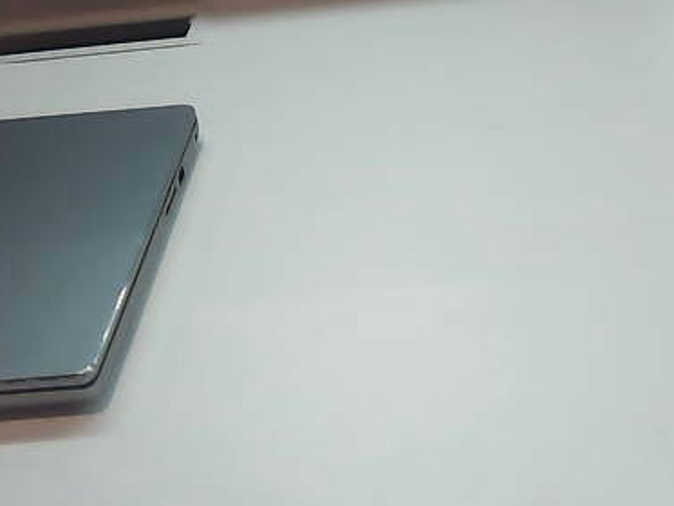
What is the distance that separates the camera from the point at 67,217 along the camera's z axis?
15.30 inches

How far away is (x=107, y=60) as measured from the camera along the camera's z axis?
615mm

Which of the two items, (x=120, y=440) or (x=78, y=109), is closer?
(x=120, y=440)

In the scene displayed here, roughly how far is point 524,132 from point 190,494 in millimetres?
276

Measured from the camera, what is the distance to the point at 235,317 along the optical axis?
346 mm

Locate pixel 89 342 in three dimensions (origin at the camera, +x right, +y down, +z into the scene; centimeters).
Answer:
(-9.2, 3.3, 31.1)

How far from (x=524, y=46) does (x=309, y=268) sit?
10.64 inches

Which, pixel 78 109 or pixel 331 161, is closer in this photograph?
pixel 331 161

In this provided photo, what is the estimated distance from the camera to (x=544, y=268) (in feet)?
1.14

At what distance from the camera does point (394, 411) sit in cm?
29.1

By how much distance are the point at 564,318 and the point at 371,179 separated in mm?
143

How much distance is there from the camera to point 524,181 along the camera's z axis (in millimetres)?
407

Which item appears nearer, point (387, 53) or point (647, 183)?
point (647, 183)

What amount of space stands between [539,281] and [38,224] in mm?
228

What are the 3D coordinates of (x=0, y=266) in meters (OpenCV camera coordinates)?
(-0.144, 0.006, 0.361)

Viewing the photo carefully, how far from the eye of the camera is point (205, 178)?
44.9cm

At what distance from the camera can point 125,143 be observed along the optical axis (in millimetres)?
446

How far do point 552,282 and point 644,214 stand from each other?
6.8 cm

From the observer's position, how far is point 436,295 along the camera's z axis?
1.120 ft

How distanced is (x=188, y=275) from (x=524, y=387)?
16.2 centimetres

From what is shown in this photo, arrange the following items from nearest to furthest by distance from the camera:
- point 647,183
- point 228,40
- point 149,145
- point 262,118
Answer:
point 647,183 → point 149,145 → point 262,118 → point 228,40

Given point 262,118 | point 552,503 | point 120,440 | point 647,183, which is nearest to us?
point 552,503

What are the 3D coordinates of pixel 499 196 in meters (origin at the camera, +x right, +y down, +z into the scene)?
(0.079, -0.028, 0.399)
